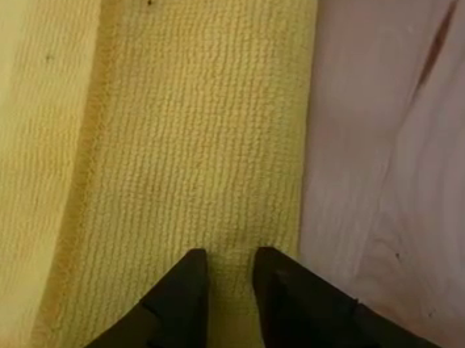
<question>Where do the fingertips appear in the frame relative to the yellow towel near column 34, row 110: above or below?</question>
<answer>Below.</answer>
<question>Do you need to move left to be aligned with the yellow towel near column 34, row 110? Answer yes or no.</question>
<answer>Yes.</answer>
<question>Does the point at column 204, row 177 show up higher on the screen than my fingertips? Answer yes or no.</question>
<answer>Yes.</answer>
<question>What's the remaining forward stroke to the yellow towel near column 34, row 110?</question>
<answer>Approximately 3.3cm.</answer>
